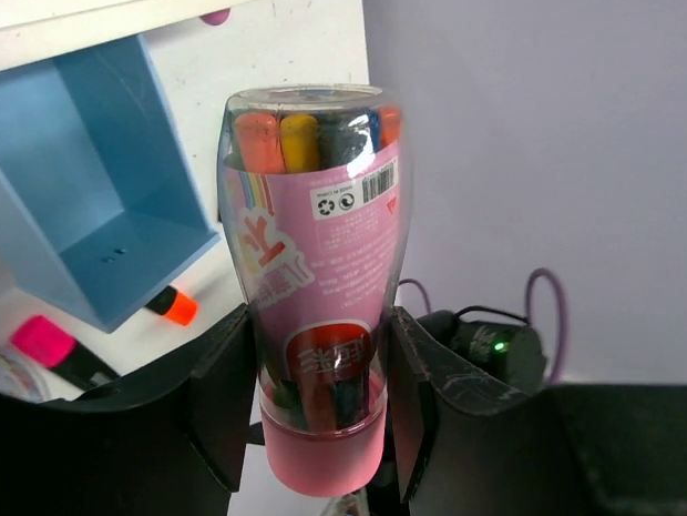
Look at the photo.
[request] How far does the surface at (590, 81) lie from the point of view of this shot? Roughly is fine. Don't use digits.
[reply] Twenty-one inches
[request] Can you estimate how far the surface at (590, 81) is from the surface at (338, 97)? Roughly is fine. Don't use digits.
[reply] Twenty-two inches
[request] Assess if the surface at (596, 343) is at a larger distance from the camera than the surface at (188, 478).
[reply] Yes
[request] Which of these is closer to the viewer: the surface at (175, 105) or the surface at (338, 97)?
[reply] The surface at (338, 97)
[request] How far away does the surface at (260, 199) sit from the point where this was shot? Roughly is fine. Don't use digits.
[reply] Four inches
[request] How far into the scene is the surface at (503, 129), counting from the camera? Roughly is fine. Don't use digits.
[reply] Twenty-five inches
